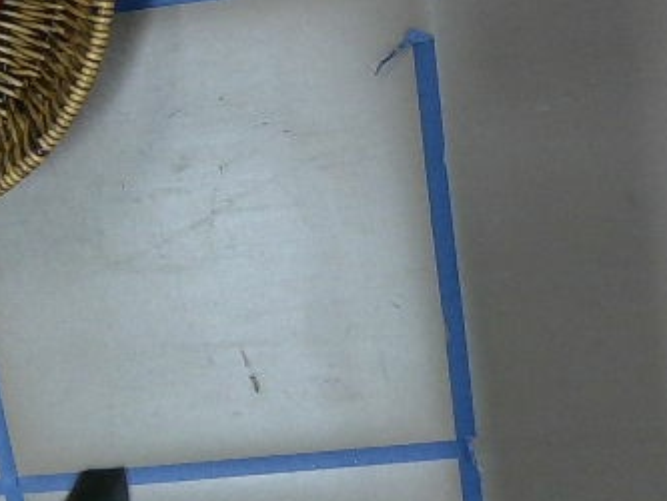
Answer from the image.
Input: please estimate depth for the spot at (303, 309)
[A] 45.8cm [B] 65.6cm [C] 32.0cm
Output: A
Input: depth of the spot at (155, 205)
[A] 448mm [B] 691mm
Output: A
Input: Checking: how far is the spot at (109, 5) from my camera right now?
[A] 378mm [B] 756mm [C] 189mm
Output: A
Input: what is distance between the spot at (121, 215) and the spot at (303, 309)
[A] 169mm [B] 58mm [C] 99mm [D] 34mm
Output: C
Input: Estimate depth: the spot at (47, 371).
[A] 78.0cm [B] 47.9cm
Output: B
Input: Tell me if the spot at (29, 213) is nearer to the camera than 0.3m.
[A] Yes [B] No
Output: B
